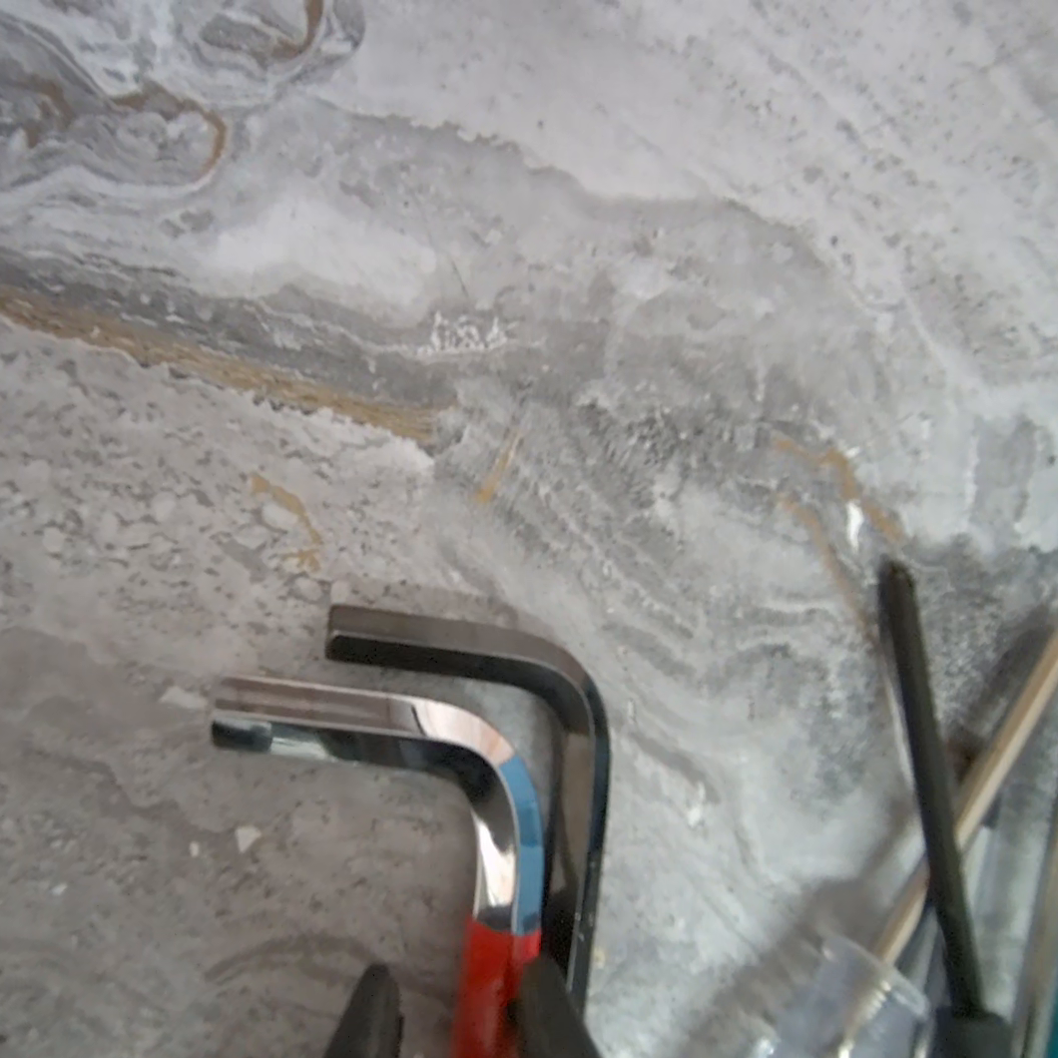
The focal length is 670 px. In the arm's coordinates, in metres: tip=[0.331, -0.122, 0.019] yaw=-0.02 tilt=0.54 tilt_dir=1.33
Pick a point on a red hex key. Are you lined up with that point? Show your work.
Red hex key: pixel (486, 1026)
Spot straight below the gripper: (440, 973)
Gap right in the picture ≈ 0.006 m
Gap up in the picture ≈ -0.005 m
Picture right, in the arm's axes = (cos(yaw), sin(yaw)) = (cos(-0.02), sin(-0.02)) = (1.000, -0.020)
Picture up, in the arm's axes = (-sin(yaw), cos(yaw)) = (0.020, 1.000)
Move = gap right · picture right + gap up · picture up = 0.006 · (1.000, -0.020) + (-0.005) · (0.020, 1.000) = (0.006, -0.005) m
New position = tip + move = (0.331, -0.122) + (0.006, -0.005) = (0.337, -0.127) m
Length of the move = √(0.006² + (-0.005)²) = 0.008 m
Lined up (within 0.02 m)? 0.008 < 0.02, so yes
